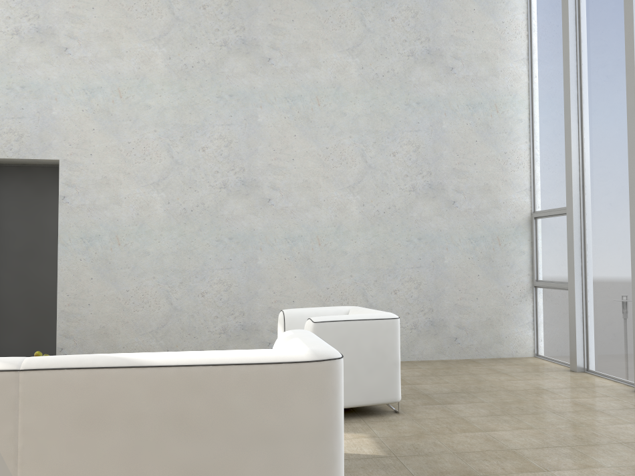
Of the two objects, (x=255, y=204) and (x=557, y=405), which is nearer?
(x=557, y=405)

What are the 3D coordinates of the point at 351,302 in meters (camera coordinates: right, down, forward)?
(0.37, 0.69, 6.33)

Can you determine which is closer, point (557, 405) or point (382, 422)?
point (382, 422)

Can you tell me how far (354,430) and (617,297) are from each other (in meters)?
2.97

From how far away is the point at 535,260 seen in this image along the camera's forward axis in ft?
21.8

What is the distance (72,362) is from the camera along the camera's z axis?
7.70 feet

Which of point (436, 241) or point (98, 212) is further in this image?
point (436, 241)

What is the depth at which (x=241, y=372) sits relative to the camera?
243 centimetres

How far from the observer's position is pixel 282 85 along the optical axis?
6287 mm

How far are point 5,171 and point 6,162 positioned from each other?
5.9 inches

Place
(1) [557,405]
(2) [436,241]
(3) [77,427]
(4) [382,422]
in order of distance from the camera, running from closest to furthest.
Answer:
1. (3) [77,427]
2. (4) [382,422]
3. (1) [557,405]
4. (2) [436,241]

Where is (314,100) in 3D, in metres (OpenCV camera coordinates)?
(-0.03, -1.47, 6.34)

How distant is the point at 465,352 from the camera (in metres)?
6.52

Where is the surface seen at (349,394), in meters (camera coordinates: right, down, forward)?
(0.22, 1.07, 4.06)

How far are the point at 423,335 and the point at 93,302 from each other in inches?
136

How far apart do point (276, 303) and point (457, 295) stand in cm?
200

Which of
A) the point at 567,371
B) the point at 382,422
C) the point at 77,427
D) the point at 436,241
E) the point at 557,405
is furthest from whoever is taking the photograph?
the point at 436,241

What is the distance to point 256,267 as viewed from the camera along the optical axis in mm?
6175

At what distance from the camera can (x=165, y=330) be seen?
19.7 ft

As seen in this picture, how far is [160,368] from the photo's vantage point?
2381 mm

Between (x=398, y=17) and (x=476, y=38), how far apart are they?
933 millimetres

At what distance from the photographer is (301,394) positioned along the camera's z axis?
2.47 m

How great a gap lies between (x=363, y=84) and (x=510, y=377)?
3358mm
